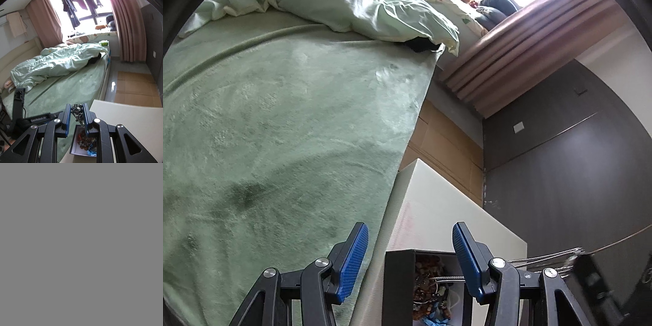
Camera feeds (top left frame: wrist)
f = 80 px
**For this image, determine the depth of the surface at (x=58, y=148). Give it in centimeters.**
22.0 centimetres

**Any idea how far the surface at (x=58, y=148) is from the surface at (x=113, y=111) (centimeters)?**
28.9 centimetres

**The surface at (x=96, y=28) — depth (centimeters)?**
175.9 centimetres

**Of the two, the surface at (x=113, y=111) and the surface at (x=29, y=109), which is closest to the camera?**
The surface at (x=113, y=111)

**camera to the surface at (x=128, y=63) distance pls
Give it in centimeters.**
133.5 centimetres

